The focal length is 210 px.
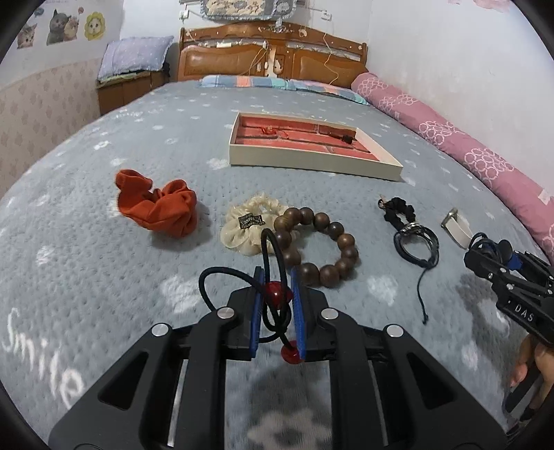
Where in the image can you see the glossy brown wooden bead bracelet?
(316, 242)

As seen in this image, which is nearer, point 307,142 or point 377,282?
point 377,282

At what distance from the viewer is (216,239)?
21.4 centimetres

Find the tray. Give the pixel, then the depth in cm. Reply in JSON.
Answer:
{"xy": [311, 161], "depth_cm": 34.4}

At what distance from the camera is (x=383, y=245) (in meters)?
0.236

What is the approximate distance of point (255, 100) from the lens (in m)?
0.866

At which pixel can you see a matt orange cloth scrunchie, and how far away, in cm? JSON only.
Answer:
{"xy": [155, 207], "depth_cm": 17.2}

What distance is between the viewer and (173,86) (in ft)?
4.004

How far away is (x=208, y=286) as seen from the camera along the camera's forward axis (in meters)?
0.170

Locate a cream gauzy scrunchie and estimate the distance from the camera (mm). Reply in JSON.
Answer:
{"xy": [242, 230], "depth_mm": 215}

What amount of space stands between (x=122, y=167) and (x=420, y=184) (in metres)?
0.598

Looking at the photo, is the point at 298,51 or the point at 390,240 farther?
the point at 298,51

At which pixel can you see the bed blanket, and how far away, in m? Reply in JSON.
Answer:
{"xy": [104, 277], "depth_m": 0.147}

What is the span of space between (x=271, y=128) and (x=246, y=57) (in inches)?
59.94

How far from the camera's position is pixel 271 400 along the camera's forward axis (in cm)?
10.3

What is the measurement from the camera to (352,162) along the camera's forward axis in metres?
0.351

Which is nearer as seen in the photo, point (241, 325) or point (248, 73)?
point (241, 325)

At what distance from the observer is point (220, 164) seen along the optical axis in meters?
0.336

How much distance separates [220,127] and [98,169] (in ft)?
1.029

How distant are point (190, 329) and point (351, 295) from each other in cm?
15.2

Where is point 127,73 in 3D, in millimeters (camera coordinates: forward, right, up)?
(1127, -1245, 1229)

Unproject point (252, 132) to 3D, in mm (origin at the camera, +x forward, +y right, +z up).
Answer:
(469, -58, 207)
